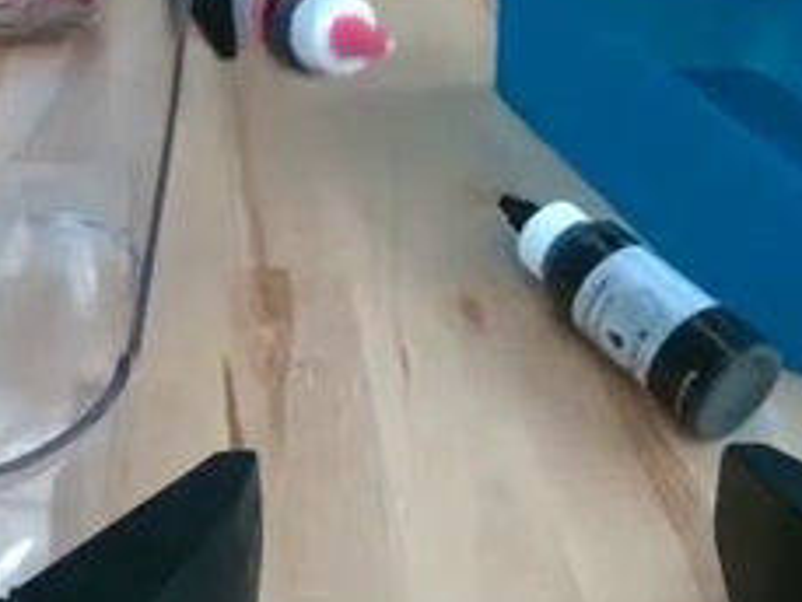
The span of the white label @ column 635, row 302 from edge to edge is 31mm.
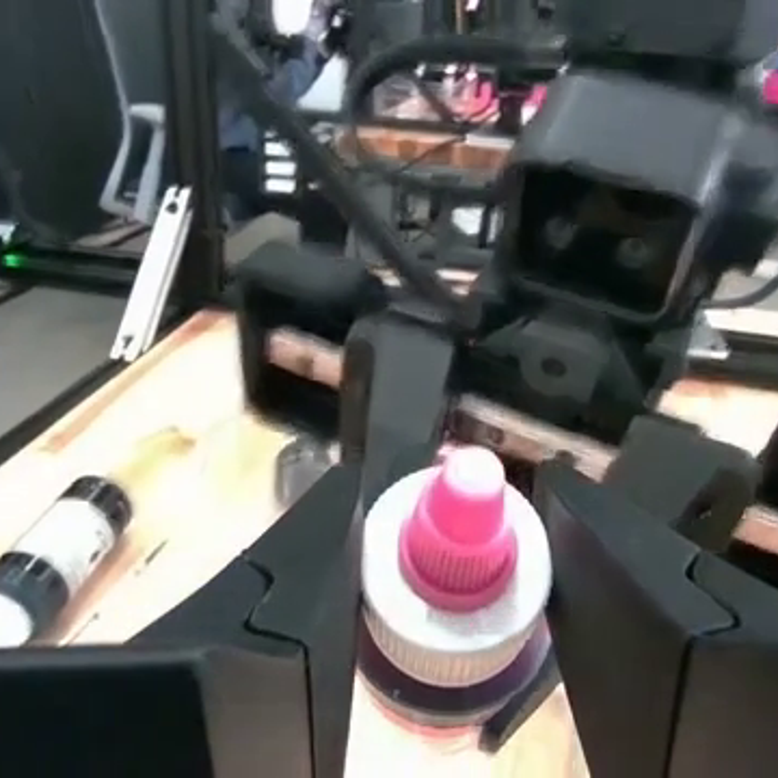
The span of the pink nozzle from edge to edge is 12mm.
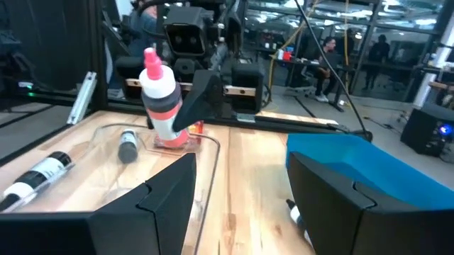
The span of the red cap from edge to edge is 13mm.
